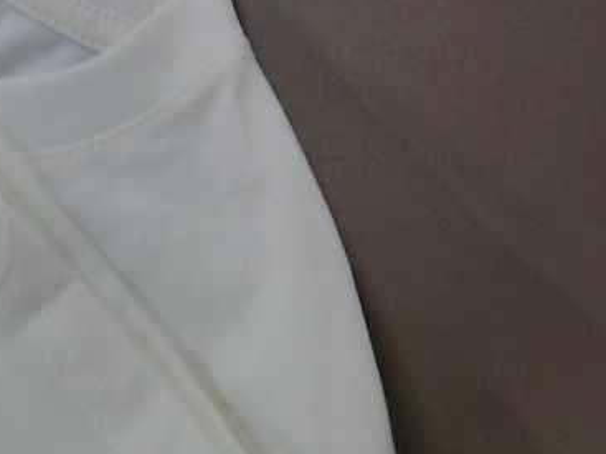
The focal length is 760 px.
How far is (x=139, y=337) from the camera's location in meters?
0.19

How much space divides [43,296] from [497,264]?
0.378 ft

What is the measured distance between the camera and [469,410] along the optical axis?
184 mm

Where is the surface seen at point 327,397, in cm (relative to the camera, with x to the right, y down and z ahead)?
(0.6, 3.9, 17.6)

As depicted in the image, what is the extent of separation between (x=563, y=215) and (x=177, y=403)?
105 mm

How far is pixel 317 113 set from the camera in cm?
19.4

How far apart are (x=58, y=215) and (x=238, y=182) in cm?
4.8

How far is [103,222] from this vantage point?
19.7 centimetres

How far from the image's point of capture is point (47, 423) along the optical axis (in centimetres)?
19.2

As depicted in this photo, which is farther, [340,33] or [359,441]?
[340,33]

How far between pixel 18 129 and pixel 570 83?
5.58 inches

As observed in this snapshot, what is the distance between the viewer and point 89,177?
0.650 feet

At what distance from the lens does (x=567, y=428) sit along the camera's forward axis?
182 mm

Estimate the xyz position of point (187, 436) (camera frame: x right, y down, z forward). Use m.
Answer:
(-0.028, 0.051, 0.185)

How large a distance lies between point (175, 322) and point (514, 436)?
0.09m

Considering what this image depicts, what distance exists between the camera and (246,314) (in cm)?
18.7

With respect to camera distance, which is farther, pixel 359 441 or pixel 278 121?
pixel 278 121

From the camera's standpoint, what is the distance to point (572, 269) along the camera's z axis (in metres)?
0.18

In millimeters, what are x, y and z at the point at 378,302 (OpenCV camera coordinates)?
(19, 19, 189)

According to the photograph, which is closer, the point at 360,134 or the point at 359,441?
the point at 359,441

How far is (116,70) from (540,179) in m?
0.11
